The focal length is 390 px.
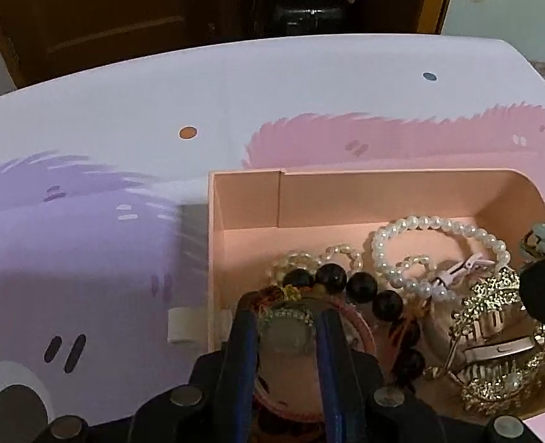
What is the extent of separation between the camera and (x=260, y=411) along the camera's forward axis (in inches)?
6.07

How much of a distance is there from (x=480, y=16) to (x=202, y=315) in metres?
0.937

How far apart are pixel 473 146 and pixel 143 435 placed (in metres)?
0.283

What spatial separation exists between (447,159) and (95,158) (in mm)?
246

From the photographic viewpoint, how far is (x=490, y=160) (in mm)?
256

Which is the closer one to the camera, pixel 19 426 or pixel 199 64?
pixel 19 426

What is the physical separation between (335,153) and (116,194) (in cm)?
14.5

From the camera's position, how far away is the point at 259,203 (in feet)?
0.651

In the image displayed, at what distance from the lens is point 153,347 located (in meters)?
0.182

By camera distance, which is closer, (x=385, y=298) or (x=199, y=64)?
(x=385, y=298)

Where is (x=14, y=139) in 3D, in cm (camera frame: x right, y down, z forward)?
(-21.2, -6.8, 26.8)

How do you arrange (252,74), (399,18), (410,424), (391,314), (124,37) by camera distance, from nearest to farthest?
(410,424) → (391,314) → (252,74) → (399,18) → (124,37)

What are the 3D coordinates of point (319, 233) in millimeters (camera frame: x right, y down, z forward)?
(26, 7, 216)

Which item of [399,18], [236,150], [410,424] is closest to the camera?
[410,424]

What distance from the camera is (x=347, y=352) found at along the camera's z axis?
0.096 m

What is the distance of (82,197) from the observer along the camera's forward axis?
0.769 feet

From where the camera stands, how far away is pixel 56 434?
62 mm

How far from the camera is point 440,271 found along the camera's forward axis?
185mm

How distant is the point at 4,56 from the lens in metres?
1.129

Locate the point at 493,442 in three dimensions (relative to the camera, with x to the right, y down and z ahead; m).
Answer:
(0.043, 0.043, 0.059)

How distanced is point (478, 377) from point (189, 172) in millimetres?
203

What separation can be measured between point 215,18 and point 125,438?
146.6 cm

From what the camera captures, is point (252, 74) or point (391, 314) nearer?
point (391, 314)
